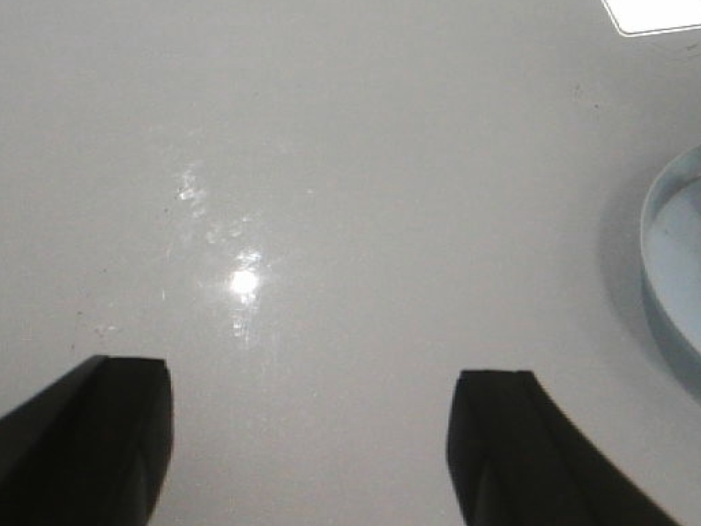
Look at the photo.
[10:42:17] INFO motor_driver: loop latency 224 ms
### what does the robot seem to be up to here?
not clear, nothing's being held

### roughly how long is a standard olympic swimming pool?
50 metres

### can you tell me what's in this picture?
two dark gripper fingers are over a mostly bare, pale grey surface with a bright glare spot, and a pale round dish-like thing is cut off at the right edge.

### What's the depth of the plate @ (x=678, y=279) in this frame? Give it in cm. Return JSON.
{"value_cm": 38}

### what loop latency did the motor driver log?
the motor driver logged a loop latency of 224 ms.

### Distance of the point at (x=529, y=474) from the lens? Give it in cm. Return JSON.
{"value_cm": 9}

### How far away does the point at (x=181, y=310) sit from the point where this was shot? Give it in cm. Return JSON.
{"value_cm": 37}

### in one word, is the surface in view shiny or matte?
shiny

